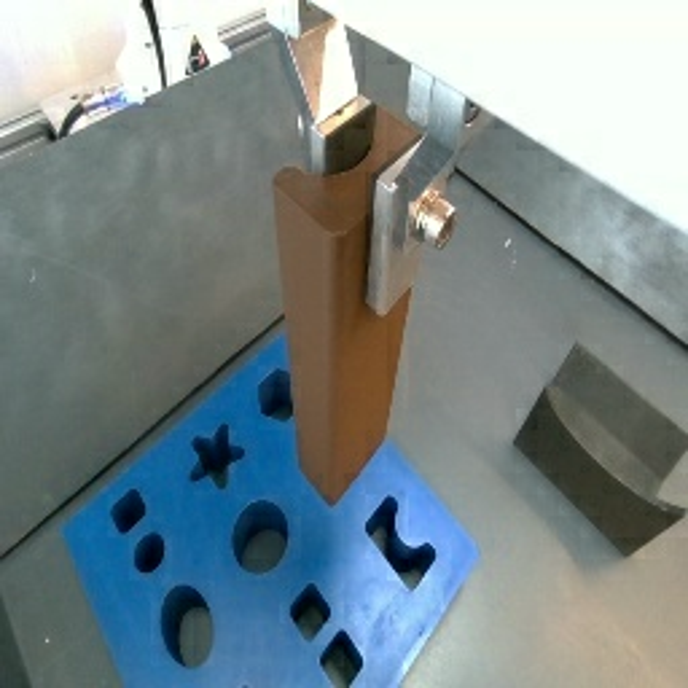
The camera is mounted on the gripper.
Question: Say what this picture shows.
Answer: A gripper is holding a long brown block over a blue board with shaped cutouts, with a dark curved block lying nearby.

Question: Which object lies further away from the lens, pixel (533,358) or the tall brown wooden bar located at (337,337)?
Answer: pixel (533,358)

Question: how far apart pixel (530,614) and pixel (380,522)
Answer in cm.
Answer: 13.8

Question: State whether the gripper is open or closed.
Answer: The gripper is closed on a brown block.

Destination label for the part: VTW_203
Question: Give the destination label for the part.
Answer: VTW_203

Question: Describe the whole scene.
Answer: Metal gripper jaws hold a long brown block with a curved notch along one side, above a blue board with variously shaped holes. A dark block with a curved face rests on the grey surface to the right. Grey panels stand around the work area, with some cables and white equipment beyond them at the upper left.

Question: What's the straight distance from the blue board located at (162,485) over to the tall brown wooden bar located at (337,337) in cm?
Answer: 25.4

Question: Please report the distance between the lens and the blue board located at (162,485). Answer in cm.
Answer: 34.2

